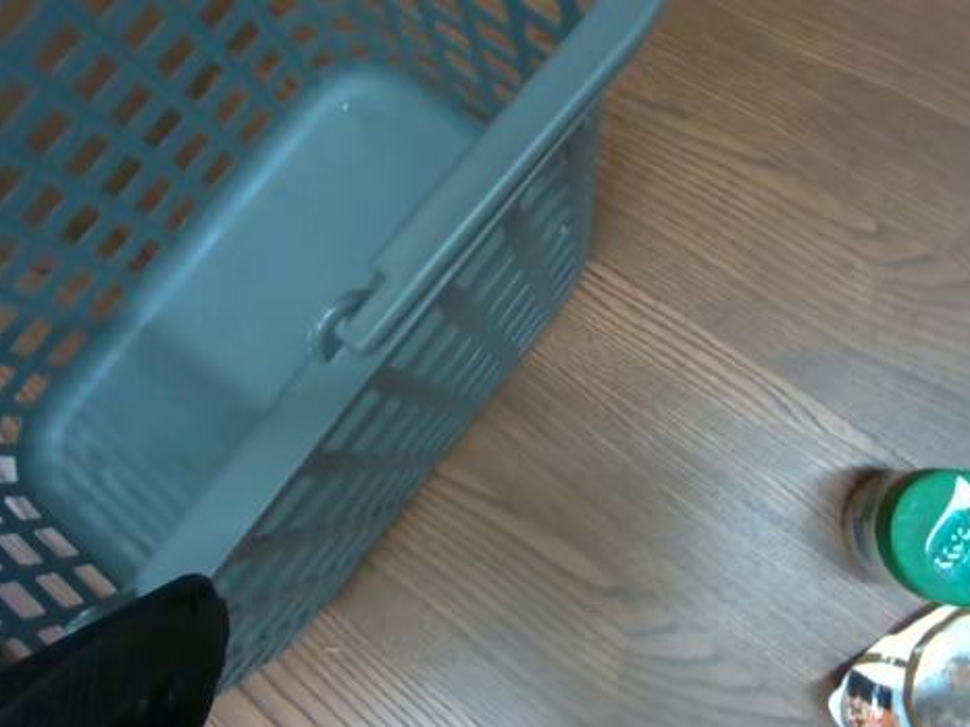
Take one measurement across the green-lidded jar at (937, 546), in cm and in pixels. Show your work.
Physical size ≈ 6.2 cm
Opposite edges: (937, 469), (937, 600)
Apparent size = 600 - 469 = 131 px
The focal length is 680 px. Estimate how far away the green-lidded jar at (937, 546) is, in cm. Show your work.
Depth = focal length · physical size / apparent size = 680 · 6.2 / 131 = 32.2 cm
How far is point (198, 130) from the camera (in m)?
0.401
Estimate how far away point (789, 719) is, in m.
0.395
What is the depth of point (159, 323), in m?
0.433
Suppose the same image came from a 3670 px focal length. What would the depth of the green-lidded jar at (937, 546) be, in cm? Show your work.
Depth = focal length · physical size / apparent size = 3670 · 6.2 / 131 = 173.7 cm
